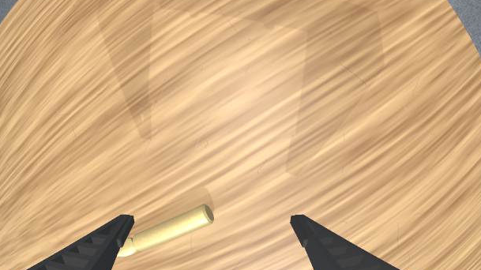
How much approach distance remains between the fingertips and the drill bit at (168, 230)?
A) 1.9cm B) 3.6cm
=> A
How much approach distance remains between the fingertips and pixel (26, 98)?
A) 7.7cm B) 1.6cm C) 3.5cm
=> A
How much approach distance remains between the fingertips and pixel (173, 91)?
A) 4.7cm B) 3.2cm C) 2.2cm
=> A
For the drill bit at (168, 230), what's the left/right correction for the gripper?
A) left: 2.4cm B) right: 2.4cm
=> A
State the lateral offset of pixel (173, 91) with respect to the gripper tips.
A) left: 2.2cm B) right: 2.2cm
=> A
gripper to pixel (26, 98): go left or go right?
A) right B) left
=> B
